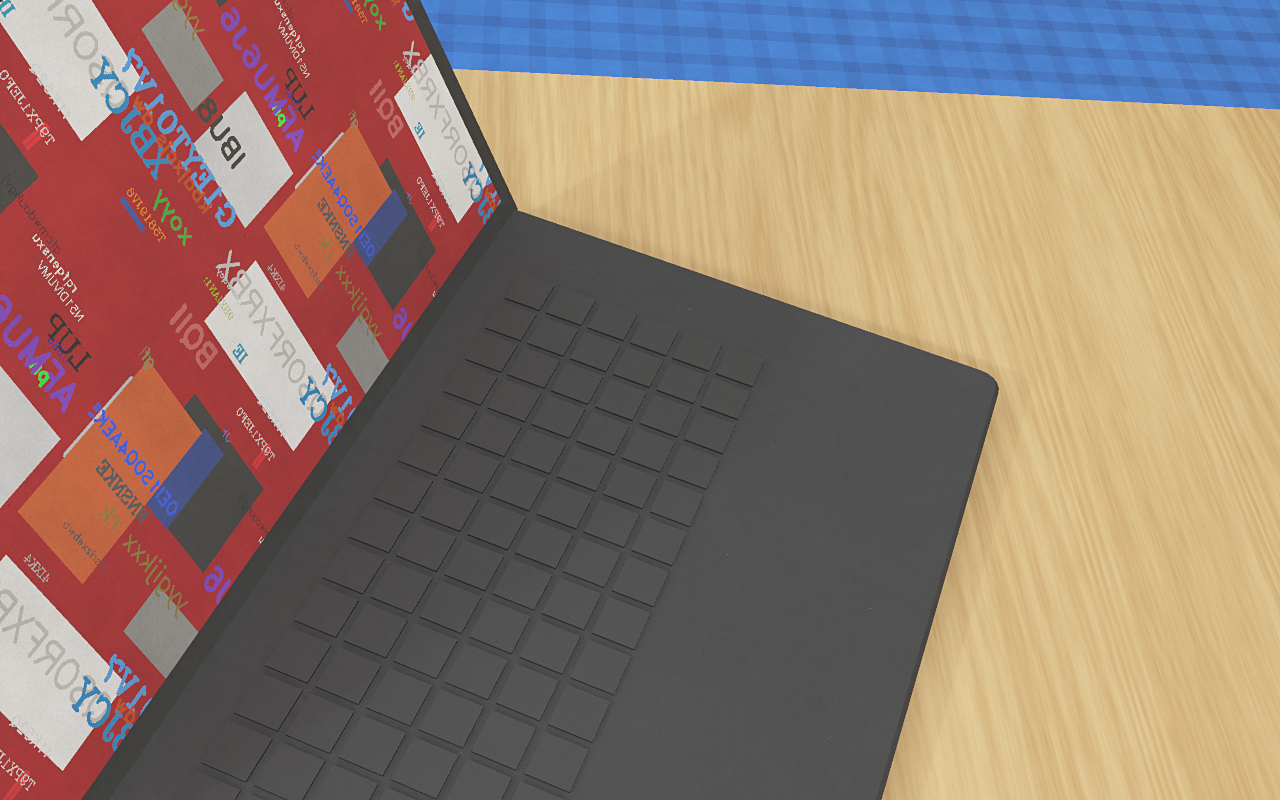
camera depth of point x=960, y=610: 518 millimetres
estimated depth of point x=962, y=627: 513 millimetres
the laptop at x=418, y=451 depth from viewpoint: 524 millimetres
